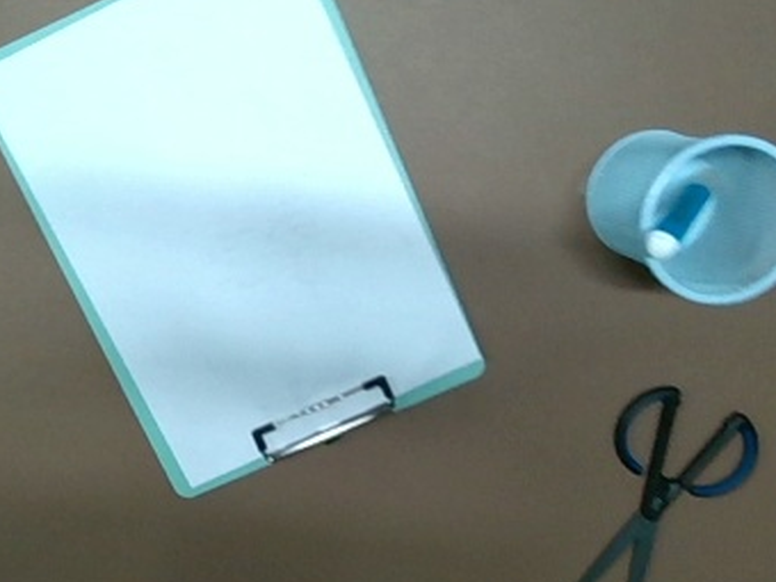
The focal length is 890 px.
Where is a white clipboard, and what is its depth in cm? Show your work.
Location: (190, 131)
Edges: (69, 280), (390, 142)
Span in the image = √((390 - 69)² + (280 - 142)²) = 349 px
Physical span ≈ 22.0 cm
Depth = focal length · physical span / span in the image = 890 · 22.0 / 349 = 56.1 cm
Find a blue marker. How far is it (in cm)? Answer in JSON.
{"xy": [672, 229], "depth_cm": 46.9}
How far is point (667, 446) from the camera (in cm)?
58.7
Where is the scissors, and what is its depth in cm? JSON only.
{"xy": [660, 489], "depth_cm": 59.3}
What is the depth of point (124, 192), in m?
0.55
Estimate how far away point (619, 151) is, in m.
0.54
